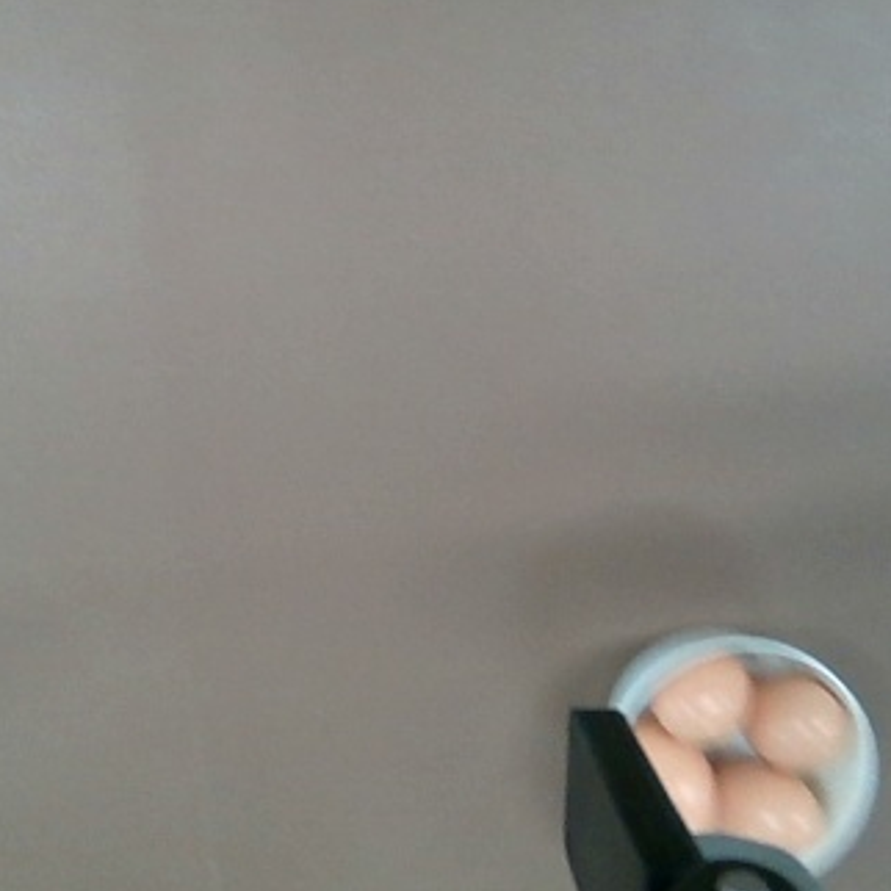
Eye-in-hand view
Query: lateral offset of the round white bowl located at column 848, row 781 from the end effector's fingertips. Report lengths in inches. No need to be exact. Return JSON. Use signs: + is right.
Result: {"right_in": 10}
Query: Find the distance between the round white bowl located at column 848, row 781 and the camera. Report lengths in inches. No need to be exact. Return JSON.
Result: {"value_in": 19}
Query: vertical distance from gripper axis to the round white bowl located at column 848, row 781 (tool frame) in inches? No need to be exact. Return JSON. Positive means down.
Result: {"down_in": 7}
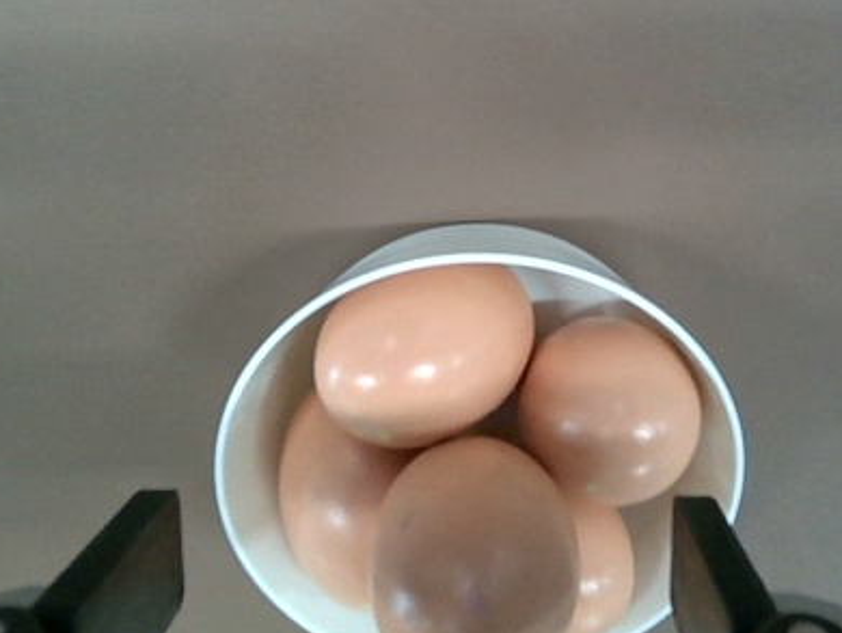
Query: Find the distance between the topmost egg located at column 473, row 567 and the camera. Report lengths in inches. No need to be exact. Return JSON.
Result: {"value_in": 6}
